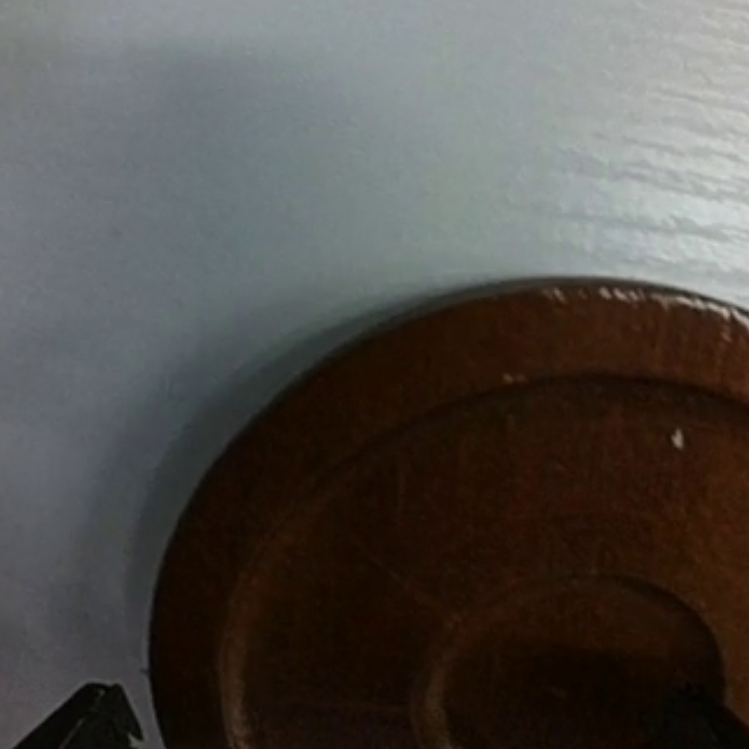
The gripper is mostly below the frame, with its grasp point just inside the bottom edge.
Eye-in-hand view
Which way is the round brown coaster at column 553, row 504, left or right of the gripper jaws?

Right

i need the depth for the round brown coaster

~0.088 m

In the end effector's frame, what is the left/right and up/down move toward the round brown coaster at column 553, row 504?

Right by 0.018 m, then up by 0.031 m

